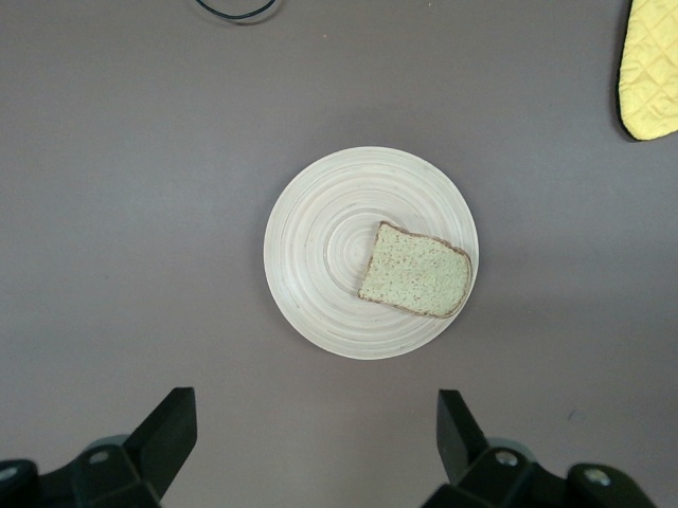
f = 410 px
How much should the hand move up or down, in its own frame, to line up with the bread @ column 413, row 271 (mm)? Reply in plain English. Measured in the wrist cam image, the bread @ column 413, row 271's vertical distance from the end effector's aim line is 7 millimetres up.
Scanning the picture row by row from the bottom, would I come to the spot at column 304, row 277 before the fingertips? No.
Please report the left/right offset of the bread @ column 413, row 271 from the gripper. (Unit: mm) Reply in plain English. The sideways correction needed to align the end effector with the bread @ column 413, row 271 is 110 millimetres right.
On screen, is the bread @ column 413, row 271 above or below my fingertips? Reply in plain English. In the picture, the bread @ column 413, row 271 is above the fingertips.
